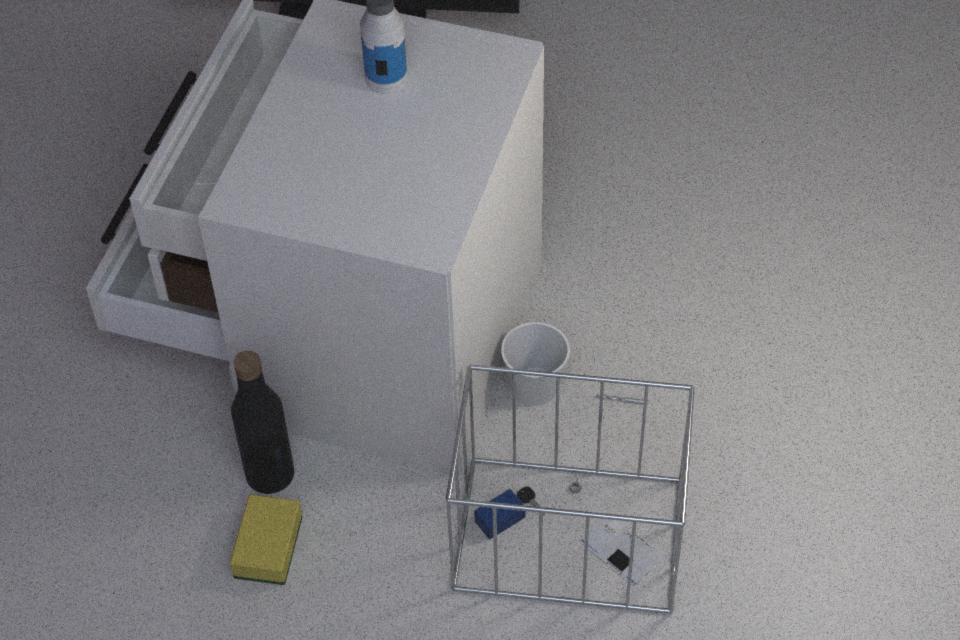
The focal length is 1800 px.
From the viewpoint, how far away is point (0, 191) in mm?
2490

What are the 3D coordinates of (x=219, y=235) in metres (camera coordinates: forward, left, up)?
(1.951, 0.282, 0.091)

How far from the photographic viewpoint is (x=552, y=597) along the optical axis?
2080mm

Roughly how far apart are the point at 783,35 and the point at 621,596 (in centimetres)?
96.8

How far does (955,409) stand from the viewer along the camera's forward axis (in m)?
2.237

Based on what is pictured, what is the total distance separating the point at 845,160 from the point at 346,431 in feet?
2.677

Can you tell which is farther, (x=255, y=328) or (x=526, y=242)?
(x=526, y=242)

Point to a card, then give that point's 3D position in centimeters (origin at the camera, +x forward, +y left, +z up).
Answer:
(616, 550), at (212.4, -16.1, -27.1)

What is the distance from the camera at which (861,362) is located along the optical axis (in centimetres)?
228.4

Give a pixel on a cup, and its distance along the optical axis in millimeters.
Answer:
[536, 355], 2269 millimeters

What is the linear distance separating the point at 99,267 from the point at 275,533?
1.259ft

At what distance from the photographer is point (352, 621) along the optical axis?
2.074m

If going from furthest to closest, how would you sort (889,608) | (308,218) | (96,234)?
(96,234), (889,608), (308,218)

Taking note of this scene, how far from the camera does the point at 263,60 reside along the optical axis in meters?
2.213

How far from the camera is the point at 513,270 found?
222.1 cm

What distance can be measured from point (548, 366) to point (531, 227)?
0.579ft

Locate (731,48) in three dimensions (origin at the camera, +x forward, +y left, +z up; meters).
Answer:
(2.633, -0.367, 0.396)

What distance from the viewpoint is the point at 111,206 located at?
246.9 cm

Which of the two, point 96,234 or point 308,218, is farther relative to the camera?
point 96,234
